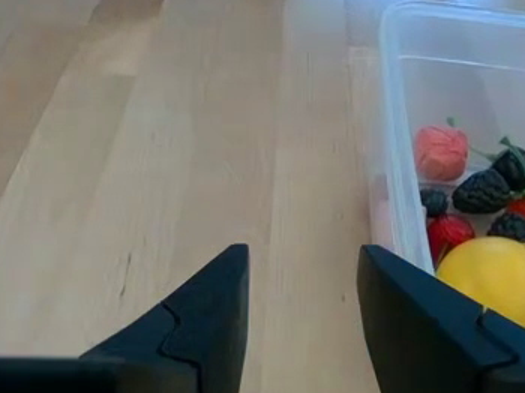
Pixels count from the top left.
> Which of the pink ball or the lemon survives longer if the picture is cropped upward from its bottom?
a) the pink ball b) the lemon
a
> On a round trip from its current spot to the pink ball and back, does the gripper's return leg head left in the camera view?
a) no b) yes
b
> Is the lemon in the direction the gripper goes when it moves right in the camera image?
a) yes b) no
a
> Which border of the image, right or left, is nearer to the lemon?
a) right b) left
a
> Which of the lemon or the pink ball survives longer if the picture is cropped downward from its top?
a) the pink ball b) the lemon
b
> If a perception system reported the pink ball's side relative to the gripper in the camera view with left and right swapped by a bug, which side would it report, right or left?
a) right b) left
b
